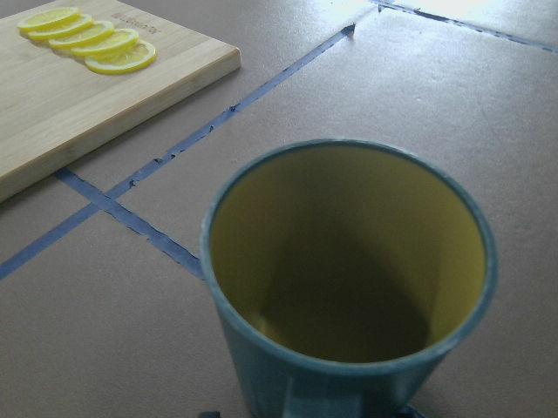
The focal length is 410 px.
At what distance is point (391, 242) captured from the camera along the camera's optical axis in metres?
0.155

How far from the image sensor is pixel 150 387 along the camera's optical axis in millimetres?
178

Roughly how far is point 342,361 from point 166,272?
0.336 ft

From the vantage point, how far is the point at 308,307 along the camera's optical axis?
0.634ft

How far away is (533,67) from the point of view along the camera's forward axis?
14.51 inches

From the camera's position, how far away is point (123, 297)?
0.685 ft

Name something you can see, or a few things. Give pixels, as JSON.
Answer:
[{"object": "cup", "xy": [350, 270]}]

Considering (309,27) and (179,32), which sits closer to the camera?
(179,32)

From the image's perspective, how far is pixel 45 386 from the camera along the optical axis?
0.178 m

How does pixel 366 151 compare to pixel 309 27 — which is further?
pixel 309 27

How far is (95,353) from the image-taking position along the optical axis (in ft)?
0.620

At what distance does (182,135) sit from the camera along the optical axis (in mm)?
302

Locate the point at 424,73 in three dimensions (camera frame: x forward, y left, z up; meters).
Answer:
(0.362, -0.129, 0.123)

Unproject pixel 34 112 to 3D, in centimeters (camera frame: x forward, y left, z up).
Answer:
(29.6, 17.9, 7.2)

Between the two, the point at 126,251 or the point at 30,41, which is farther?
the point at 30,41

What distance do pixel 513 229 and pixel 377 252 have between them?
125mm

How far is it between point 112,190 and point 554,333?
26.0 centimetres

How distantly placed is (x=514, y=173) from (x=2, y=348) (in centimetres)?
31.3
